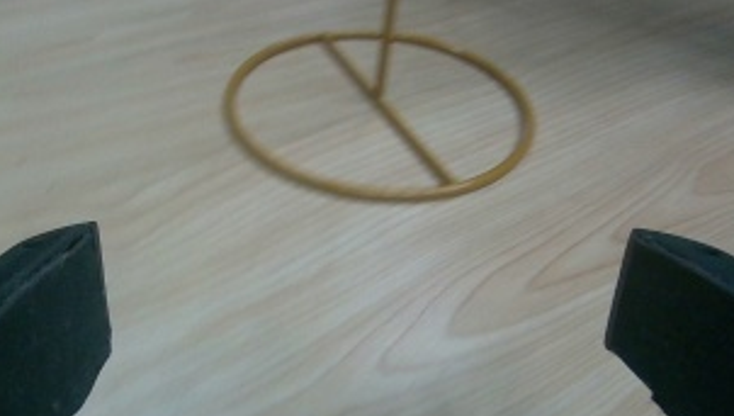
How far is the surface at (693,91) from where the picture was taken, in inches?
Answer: 12.9 inches
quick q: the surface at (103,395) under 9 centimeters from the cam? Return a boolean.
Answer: false
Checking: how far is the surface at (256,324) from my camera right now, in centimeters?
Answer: 17.6 centimeters
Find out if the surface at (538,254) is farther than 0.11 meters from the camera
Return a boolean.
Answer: true
